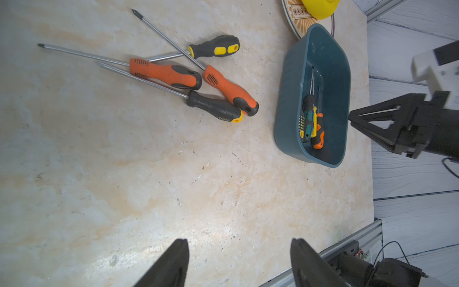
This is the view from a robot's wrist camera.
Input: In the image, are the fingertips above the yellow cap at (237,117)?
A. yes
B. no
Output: B. no
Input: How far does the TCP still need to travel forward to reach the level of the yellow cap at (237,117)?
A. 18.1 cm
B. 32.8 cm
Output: A. 18.1 cm
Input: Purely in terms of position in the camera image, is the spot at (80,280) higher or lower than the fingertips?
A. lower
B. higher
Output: A. lower
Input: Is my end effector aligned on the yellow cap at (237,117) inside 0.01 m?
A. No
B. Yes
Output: A. No
